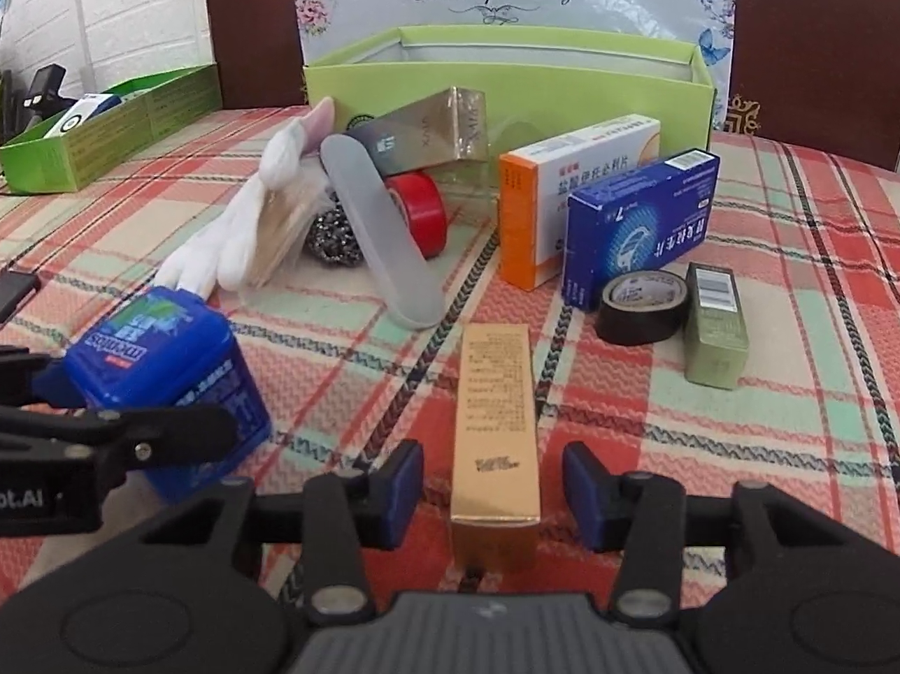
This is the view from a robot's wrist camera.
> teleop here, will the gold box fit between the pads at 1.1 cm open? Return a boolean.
False
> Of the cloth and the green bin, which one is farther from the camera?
green bin
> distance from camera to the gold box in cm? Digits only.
15.0
